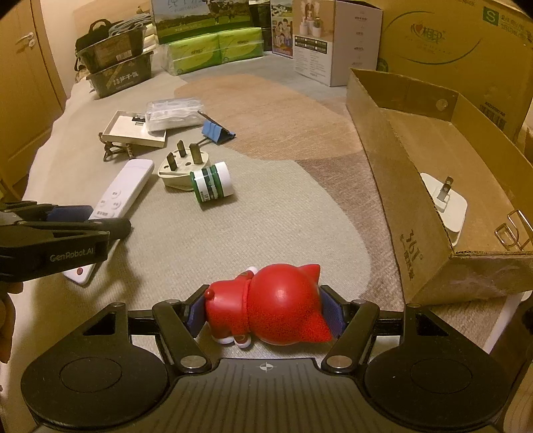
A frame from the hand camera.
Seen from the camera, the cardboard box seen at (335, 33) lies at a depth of thirty-two centimetres.
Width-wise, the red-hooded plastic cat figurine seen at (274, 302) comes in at four centimetres.
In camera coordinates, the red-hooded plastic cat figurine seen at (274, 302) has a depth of eleven centimetres.
